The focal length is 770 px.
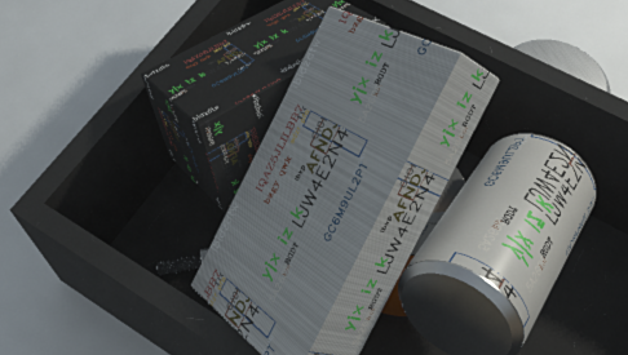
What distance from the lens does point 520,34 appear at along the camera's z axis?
0.656m

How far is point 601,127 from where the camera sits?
1.627ft

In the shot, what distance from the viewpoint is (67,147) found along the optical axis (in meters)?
0.456

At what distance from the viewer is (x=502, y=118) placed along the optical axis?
0.543 meters

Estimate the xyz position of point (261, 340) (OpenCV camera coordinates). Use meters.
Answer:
(-0.026, 0.081, 0.391)

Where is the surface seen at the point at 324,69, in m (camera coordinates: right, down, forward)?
(0.006, -0.058, 0.408)

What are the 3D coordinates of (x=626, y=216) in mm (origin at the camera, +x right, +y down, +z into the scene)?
(218, 26, 557)

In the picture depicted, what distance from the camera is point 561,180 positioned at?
42.2 cm

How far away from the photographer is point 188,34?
497 mm

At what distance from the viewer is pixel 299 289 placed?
38.3 cm

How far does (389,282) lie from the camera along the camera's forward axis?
0.389 metres

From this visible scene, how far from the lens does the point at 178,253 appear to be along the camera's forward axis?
1.814 feet
